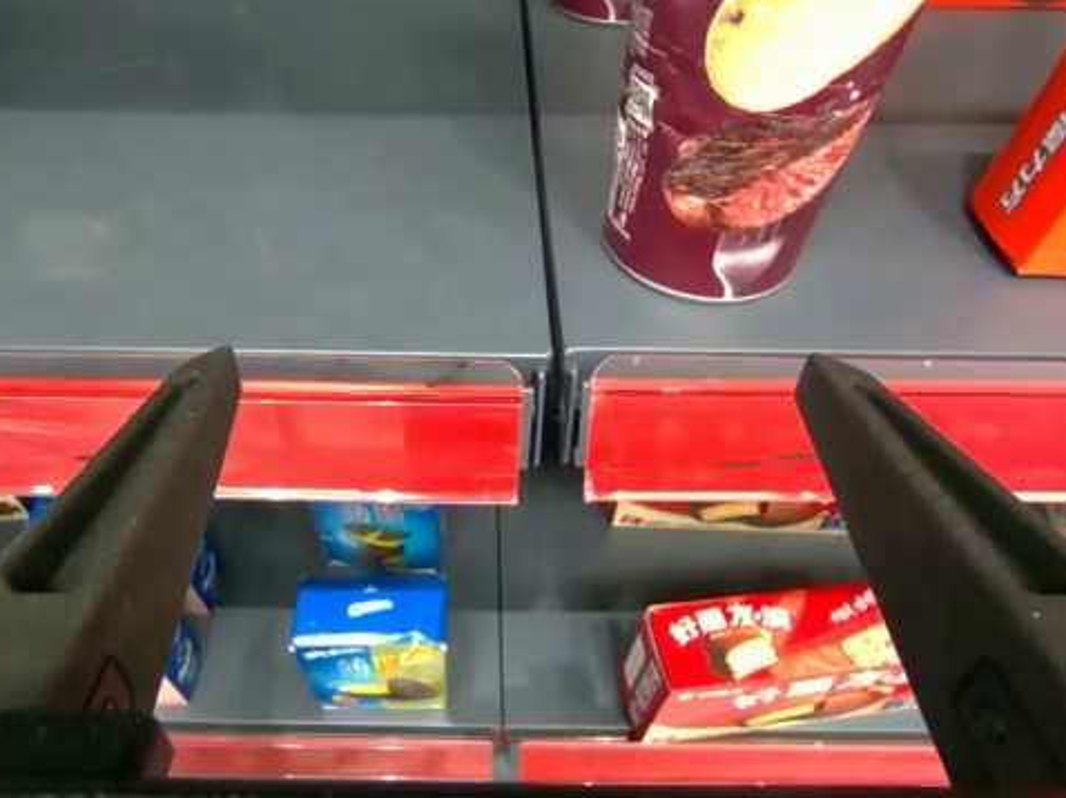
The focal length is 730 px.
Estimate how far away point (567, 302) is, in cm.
23.1
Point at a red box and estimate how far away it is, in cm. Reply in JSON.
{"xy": [770, 660], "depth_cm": 45.6}
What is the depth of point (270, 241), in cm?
25.2
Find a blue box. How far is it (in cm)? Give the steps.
Location: (369, 623)
Edges: (290, 644), (444, 641)
Apparent size = √((444 − 290)² + (644 − 641)²) = 154 px
Real size ≈ 9.4 cm
Depth = focal length × real size ÷ apparent size = 730 × 9.4 ÷ 154 = 44.6 cm
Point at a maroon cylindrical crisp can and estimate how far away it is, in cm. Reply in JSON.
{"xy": [754, 70], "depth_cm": 17.5}
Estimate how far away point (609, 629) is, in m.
0.575
